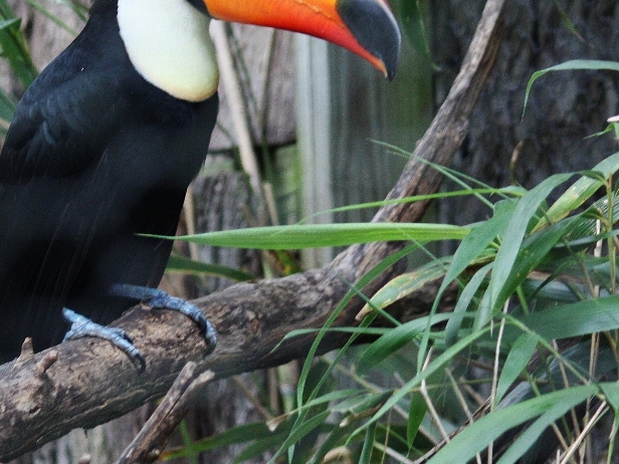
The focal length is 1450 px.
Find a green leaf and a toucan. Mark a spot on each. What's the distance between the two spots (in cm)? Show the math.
Green leaf: at (329, 235), depth: about 93.8 cm
Toucan: at (140, 126), depth: about 119.1 cm
Difference across the image: about 16.4 cm
Depth difference = 119.1 - 93.8 = 25.3 cm
Total distance = sqrt(difference across the image^2 + depth difference^2) = sqrt(16.4^2 + 25.3^2) = 30.2 cm
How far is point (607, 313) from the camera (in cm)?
90.1
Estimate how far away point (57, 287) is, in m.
1.196
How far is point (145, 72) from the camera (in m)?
1.198
